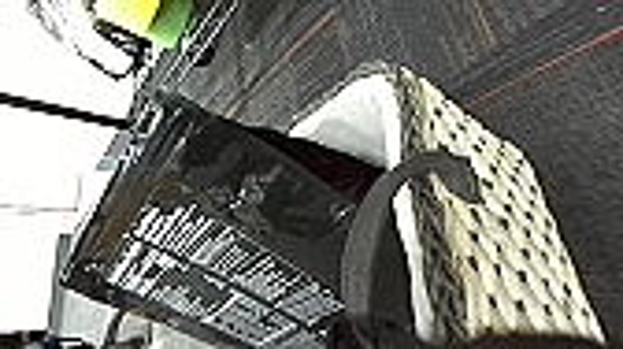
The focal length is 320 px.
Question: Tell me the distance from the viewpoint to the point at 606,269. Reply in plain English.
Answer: The point at 606,269 sits about 0.270 meters away.

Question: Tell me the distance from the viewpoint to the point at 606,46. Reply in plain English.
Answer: The point at 606,46 sits about 0.287 meters away.

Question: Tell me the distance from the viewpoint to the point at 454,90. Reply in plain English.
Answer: The point at 454,90 sits about 0.392 meters away.

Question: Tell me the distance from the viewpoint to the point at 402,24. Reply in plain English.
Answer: The point at 402,24 sits about 0.461 meters away.

